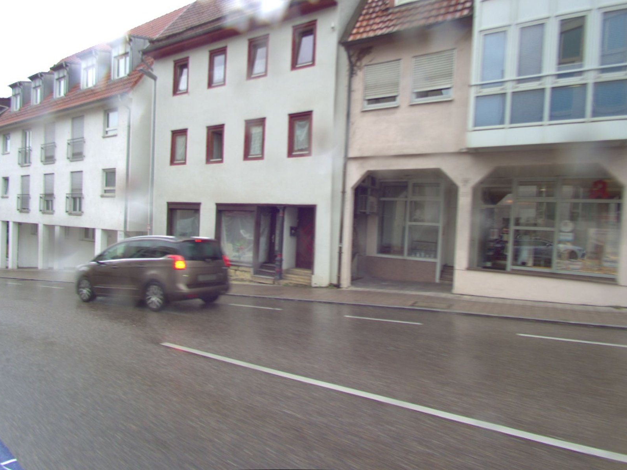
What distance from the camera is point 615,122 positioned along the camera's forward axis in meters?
8.10

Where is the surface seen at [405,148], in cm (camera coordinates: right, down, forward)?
(245, -227, 1073)

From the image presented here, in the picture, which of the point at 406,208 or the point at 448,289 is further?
the point at 406,208

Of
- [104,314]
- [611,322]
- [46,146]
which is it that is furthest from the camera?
[46,146]

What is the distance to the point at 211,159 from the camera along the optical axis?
1453 cm

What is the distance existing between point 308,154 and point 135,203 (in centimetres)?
932

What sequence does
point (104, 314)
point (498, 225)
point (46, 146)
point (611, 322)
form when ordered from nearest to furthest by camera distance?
point (611, 322)
point (498, 225)
point (104, 314)
point (46, 146)

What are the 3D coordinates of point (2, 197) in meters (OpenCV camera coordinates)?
(-20.68, -2.44, 24.70)

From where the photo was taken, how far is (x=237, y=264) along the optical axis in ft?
27.1

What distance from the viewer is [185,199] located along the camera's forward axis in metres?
14.9

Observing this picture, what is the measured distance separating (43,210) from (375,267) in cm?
1949

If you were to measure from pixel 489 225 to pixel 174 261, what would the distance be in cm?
1008

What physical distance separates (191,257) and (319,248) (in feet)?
16.9

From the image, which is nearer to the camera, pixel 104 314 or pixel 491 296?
pixel 491 296

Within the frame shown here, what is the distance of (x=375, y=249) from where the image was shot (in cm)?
1352

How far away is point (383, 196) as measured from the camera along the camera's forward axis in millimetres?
13583

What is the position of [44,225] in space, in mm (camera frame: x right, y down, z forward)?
(-15504, -509, 21528)

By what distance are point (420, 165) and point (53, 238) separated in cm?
2372

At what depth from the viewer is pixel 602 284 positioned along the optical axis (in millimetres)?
8830

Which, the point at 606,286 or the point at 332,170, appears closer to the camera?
the point at 606,286

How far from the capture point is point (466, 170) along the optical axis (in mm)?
10103

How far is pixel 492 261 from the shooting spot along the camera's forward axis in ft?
46.5

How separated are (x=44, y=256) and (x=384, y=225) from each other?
64.3 ft
